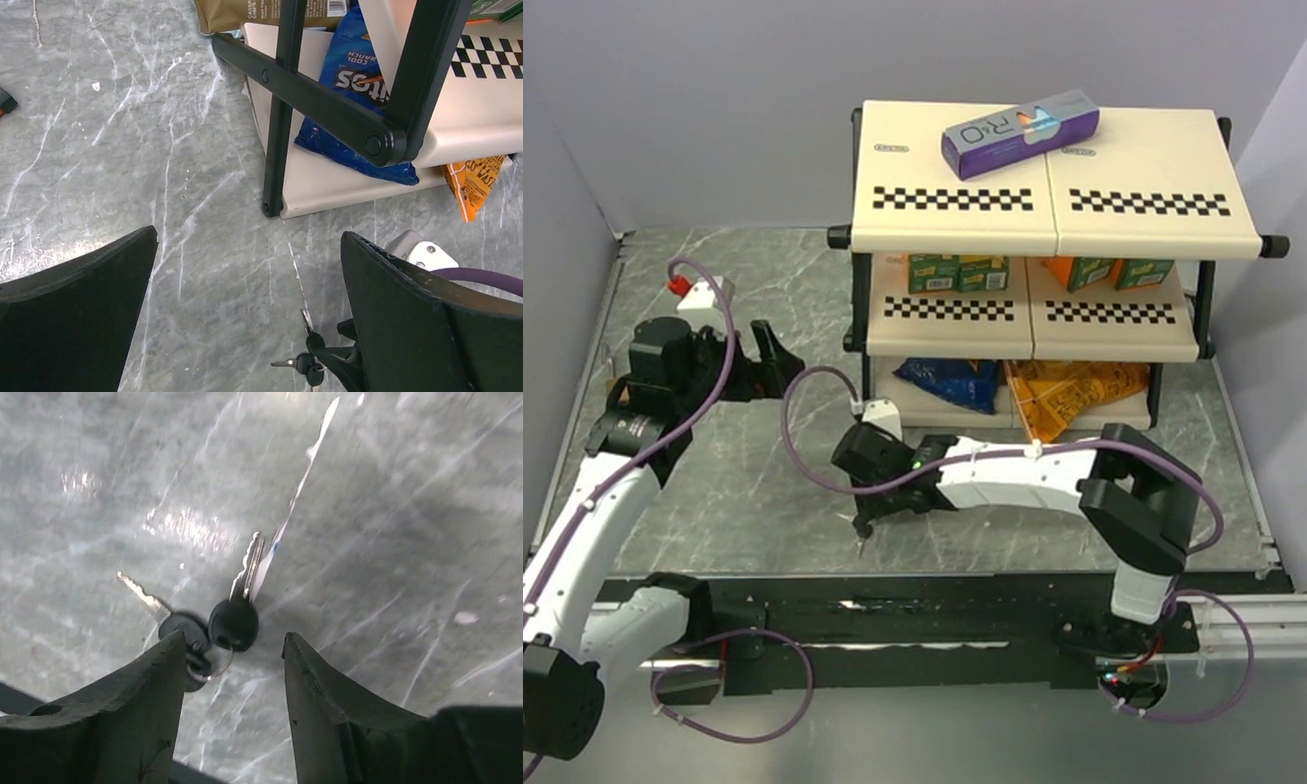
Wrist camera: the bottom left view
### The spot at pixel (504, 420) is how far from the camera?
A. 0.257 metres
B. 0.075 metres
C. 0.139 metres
C. 0.139 metres

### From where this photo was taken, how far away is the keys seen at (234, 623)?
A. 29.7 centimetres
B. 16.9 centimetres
B. 16.9 centimetres

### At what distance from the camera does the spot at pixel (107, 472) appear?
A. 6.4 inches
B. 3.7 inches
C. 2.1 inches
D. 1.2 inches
A. 6.4 inches

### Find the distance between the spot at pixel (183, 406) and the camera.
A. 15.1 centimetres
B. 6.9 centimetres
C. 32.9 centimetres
A. 15.1 centimetres

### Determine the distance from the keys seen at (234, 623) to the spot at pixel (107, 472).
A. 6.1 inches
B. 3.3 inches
B. 3.3 inches

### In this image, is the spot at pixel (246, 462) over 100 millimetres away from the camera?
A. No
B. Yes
B. Yes

